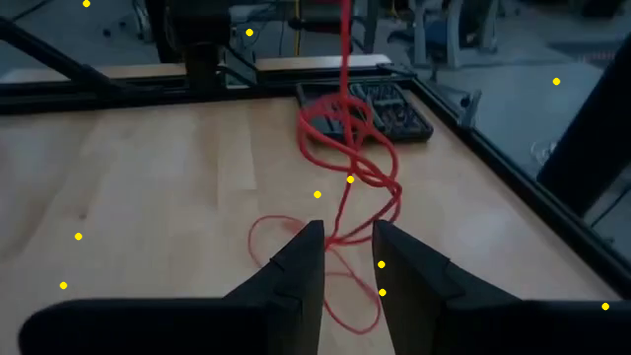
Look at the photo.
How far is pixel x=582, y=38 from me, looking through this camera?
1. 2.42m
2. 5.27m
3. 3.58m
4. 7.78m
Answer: 3. 3.58m
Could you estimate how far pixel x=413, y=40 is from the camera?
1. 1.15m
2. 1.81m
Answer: 2. 1.81m
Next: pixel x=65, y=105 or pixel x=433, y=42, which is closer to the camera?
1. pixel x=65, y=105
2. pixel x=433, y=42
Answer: 1. pixel x=65, y=105
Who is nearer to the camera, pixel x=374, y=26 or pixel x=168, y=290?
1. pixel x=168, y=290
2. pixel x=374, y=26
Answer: 1. pixel x=168, y=290
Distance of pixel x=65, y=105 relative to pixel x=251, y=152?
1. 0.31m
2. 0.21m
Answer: 1. 0.31m
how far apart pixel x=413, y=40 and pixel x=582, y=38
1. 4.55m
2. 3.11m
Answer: 2. 3.11m
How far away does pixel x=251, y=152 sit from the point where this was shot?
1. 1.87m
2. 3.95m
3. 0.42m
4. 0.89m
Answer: 3. 0.42m
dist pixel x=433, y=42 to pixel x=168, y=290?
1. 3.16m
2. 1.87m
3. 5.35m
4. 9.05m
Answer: 2. 1.87m
